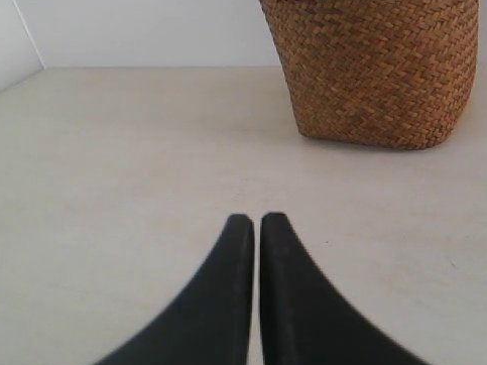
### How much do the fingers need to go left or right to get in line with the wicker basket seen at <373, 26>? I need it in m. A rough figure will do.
Right: 0.10 m

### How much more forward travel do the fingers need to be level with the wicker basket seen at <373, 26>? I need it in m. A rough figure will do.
0.33 m

